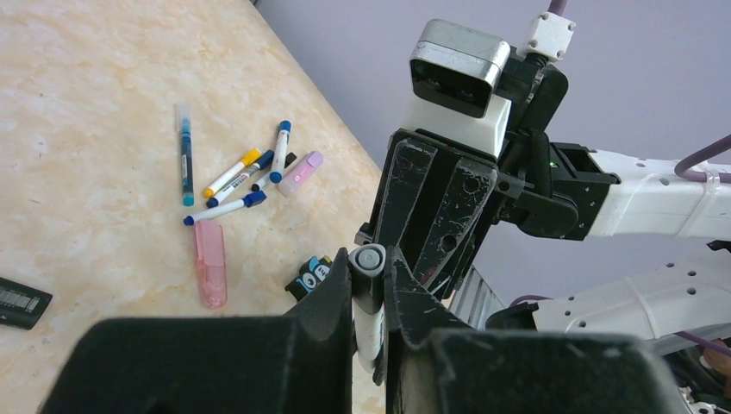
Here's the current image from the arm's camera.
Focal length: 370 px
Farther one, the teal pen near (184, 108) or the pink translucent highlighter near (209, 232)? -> teal pen
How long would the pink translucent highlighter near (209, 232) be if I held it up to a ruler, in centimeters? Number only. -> 8.4
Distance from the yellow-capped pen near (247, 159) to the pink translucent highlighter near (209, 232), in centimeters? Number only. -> 12.9
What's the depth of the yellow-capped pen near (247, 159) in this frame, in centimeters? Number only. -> 45.0
